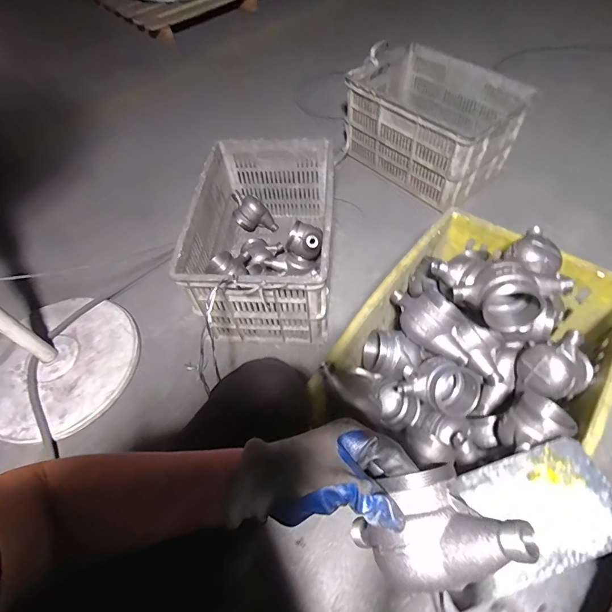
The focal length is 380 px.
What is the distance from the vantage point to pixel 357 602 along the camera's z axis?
67.4cm

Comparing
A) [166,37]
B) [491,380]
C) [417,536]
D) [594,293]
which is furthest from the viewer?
[166,37]

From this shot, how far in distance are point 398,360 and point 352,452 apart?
368 millimetres

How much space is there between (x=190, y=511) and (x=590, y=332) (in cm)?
76.2

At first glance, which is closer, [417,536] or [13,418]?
[417,536]

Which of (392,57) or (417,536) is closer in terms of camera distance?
(417,536)

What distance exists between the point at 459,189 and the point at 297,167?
1.574 ft

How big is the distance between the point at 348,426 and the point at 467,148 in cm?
94.8

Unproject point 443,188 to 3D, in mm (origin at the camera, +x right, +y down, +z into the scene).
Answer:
(401, -343, 1127)

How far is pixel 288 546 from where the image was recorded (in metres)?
0.72

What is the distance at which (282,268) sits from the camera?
100.6 centimetres

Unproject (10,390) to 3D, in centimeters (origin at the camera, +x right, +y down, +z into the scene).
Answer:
(-68.2, 19.6, 88.9)

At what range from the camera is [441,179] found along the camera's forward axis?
43.95 inches

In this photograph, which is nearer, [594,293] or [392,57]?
[594,293]

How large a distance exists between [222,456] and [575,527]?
17.08 inches

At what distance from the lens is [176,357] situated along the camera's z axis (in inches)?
37.73

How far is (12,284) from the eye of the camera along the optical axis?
1018 mm

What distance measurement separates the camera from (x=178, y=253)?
2.608 feet

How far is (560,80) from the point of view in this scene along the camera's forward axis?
1563mm

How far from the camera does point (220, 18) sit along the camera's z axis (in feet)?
6.19

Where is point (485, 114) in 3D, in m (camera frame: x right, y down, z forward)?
(0.557, -0.592, 1.193)

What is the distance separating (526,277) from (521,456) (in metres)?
0.24

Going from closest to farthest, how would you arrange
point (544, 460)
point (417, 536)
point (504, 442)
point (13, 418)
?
point (417, 536), point (544, 460), point (504, 442), point (13, 418)
